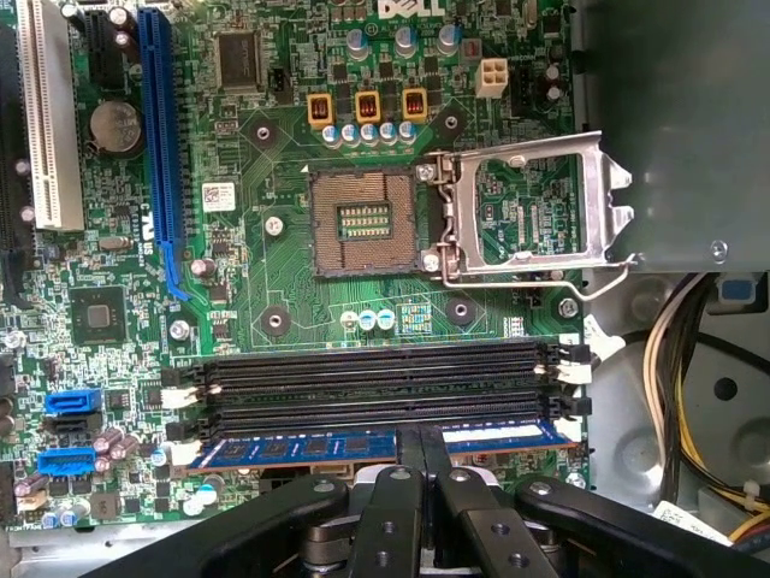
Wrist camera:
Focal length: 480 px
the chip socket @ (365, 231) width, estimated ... 4.1 cm.
